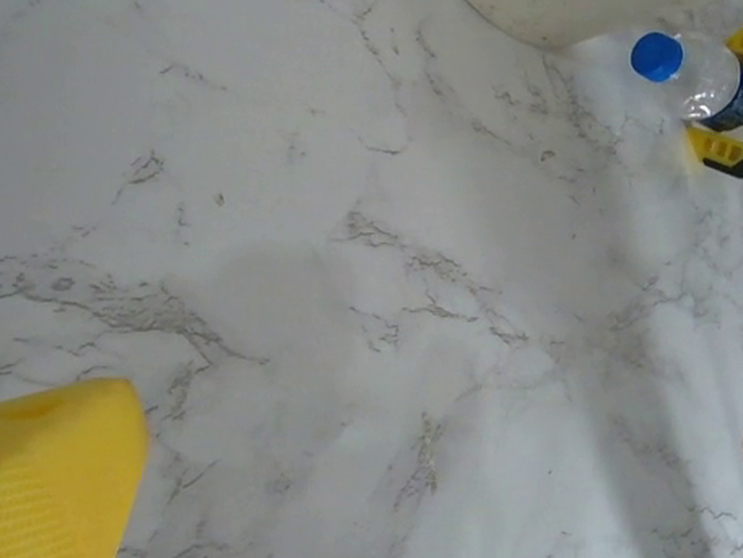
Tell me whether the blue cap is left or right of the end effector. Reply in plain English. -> Easy: right.
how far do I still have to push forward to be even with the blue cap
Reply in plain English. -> About 0.358 m.
